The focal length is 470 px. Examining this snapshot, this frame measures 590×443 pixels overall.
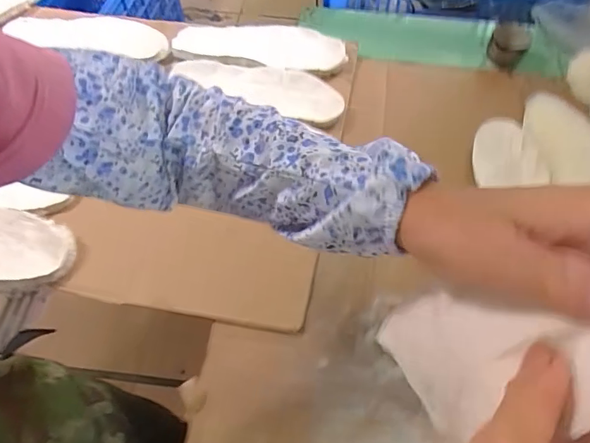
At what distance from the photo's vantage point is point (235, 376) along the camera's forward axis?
0.522 meters

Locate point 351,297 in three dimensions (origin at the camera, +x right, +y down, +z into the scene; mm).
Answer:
(68, 91, 557)

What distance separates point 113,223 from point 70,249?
0.059m

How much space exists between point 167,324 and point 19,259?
60.0cm

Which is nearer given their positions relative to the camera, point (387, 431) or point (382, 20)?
point (387, 431)

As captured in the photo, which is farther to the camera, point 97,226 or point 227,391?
point 97,226

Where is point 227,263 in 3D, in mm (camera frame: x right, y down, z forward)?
(-81, 50, 562)

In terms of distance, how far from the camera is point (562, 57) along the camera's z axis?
82.1 centimetres

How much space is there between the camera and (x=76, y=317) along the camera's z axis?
43.85 inches

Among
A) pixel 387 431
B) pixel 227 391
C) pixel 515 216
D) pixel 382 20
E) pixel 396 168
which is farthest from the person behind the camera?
pixel 382 20

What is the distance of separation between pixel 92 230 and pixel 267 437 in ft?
1.122

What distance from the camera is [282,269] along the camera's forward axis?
1.834ft

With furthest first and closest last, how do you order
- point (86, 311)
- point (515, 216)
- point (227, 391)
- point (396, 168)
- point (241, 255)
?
point (86, 311)
point (241, 255)
point (227, 391)
point (396, 168)
point (515, 216)

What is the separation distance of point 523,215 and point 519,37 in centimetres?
65.3

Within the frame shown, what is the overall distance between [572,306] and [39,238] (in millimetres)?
603

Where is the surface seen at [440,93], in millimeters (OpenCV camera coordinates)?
(254, -222, 809)

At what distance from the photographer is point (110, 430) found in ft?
1.684

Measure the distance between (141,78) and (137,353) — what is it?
982mm

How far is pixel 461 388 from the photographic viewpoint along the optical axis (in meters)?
0.225

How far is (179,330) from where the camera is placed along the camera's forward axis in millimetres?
1161

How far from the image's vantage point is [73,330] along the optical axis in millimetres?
1115

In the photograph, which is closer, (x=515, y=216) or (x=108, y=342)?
(x=515, y=216)

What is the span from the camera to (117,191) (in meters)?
0.314
